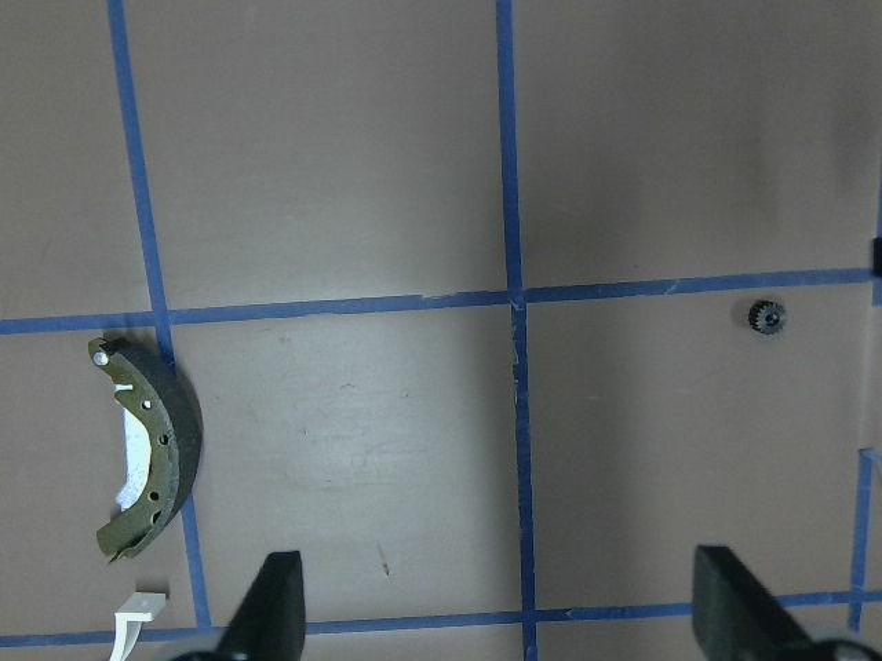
Would moving the gripper 50 centimetres in its pointing direction leave it still before the small black bearing gear @ column 766, row 317?
[a] No
[b] Yes
Answer: a
How far sideways must you move the gripper to be aligned with the small black bearing gear @ column 766, row 317?
[a] 20.0 centimetres left
[b] 20.0 centimetres right
Answer: b
in my own camera frame should I move up or down so I'm pointing straight at the small black bearing gear @ column 766, row 317
[a] up
[b] down
Answer: a
